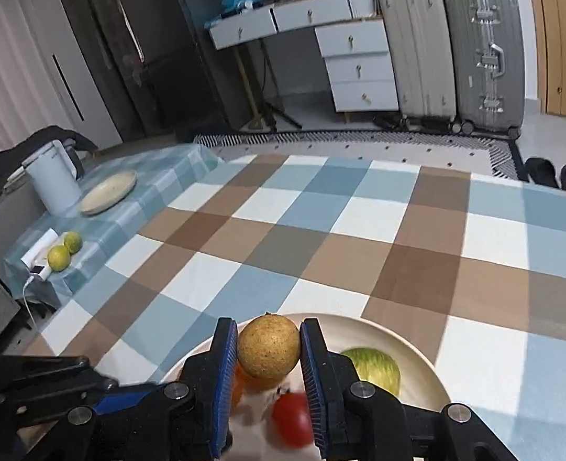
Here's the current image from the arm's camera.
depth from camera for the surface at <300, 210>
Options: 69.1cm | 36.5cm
36.5cm
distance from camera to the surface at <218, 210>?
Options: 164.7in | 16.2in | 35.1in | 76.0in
16.2in
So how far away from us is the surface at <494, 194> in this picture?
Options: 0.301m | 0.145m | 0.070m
0.301m
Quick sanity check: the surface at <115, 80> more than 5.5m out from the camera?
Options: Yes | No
No
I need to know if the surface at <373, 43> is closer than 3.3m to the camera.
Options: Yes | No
Yes
